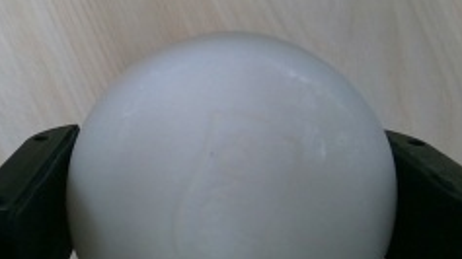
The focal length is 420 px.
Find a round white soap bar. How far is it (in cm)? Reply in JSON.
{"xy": [232, 180], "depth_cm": 7.1}
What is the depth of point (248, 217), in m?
0.071
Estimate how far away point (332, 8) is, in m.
0.153
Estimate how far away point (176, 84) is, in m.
0.073
